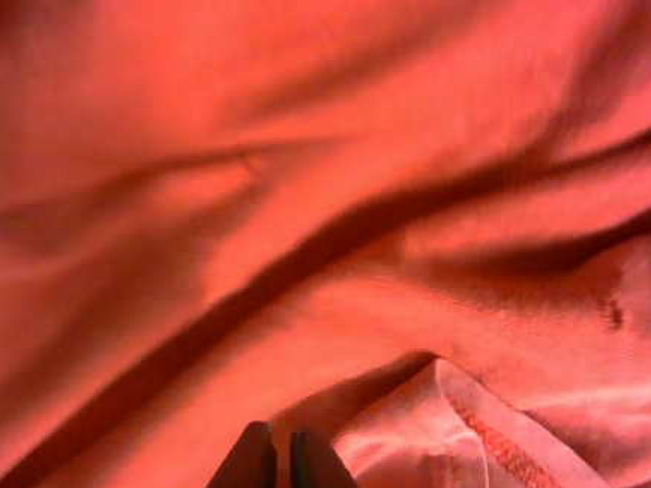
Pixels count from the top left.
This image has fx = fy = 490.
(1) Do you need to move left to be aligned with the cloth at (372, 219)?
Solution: no
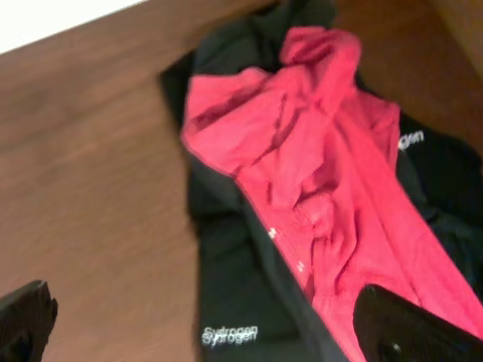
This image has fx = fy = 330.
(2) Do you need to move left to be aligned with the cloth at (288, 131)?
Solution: no
